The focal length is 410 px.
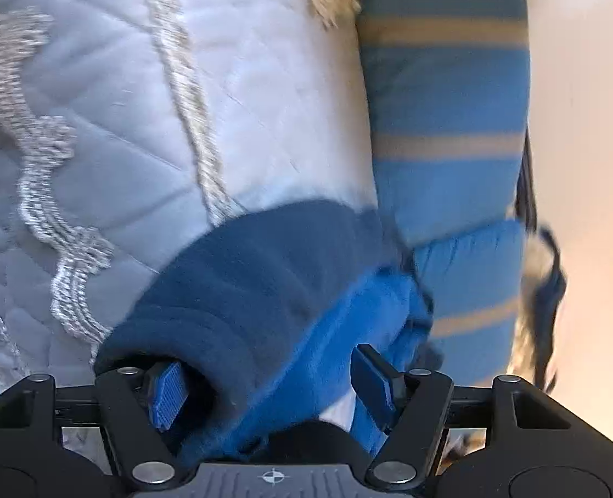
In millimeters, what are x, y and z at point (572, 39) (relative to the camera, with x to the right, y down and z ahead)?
(712, -544, 797)

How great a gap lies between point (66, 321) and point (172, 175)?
0.302 ft

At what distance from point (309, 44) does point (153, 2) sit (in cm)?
15.3

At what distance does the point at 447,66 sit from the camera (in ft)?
1.867

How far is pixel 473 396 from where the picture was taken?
84 millimetres

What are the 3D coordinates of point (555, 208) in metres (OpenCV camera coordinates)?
(0.708, -0.116, 1.000)

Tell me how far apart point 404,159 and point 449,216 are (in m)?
0.147

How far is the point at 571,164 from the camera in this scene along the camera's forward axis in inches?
37.19

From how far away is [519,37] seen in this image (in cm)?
54.8

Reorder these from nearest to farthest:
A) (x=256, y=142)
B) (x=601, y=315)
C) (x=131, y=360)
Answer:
(x=131, y=360) < (x=256, y=142) < (x=601, y=315)

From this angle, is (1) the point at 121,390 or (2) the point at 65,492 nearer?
(2) the point at 65,492

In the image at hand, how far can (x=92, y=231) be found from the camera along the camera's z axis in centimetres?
15.9

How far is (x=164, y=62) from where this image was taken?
0.482 ft

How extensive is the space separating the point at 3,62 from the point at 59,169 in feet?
0.189

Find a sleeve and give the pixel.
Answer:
(220, 305)

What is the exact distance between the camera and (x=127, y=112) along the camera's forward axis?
146 millimetres

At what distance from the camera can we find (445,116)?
608 millimetres

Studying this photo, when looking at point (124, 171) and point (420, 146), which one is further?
point (420, 146)
